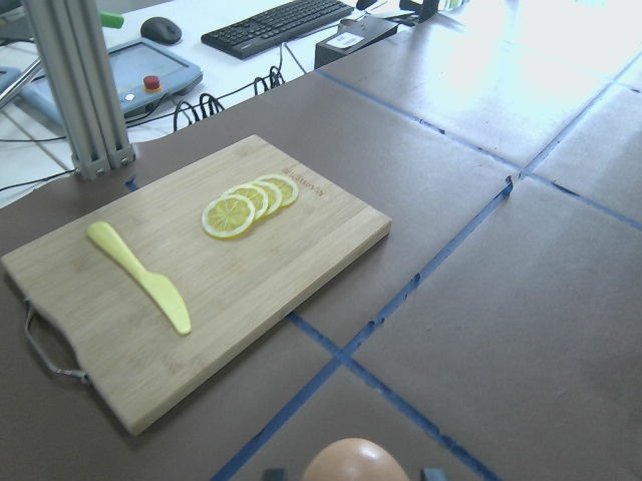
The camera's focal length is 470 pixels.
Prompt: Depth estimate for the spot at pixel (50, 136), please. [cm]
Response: The spot at pixel (50, 136) sits about 81 cm away.

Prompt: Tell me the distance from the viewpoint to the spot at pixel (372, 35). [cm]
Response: About 103 cm.

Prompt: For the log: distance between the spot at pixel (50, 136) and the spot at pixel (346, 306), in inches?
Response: 26 in or so.

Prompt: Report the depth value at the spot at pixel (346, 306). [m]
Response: 0.46 m or so.

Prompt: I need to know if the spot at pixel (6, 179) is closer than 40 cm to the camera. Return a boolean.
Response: false

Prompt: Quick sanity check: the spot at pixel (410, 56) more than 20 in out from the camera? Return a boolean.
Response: true

